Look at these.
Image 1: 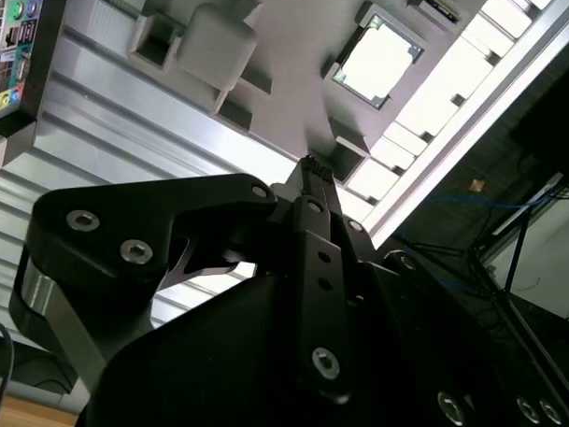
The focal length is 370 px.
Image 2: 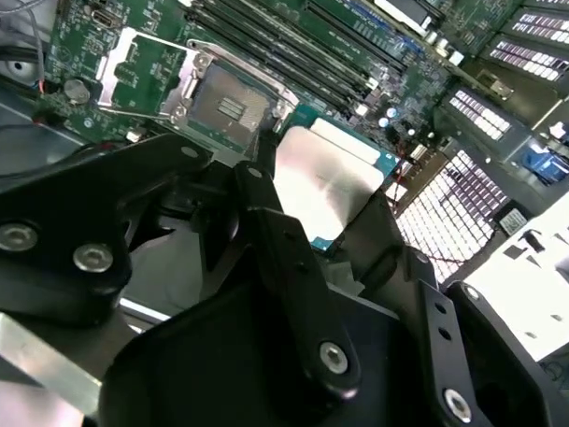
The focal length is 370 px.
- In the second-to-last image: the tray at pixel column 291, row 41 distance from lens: 0.285 metres
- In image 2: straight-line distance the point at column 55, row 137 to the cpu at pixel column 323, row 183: 0.271 metres
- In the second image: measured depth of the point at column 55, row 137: 0.310 metres
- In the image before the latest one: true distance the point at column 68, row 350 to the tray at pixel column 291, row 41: 0.271 metres
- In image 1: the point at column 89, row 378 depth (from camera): 0.068 metres
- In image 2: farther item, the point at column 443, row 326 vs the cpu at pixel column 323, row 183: the cpu at pixel column 323, row 183
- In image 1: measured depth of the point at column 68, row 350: 0.073 metres
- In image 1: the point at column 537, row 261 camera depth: 1.314 metres
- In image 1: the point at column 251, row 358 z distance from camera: 0.067 metres
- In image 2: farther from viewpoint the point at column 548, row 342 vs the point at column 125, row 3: the point at column 548, row 342
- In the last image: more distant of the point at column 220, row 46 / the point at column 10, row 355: the point at column 220, row 46
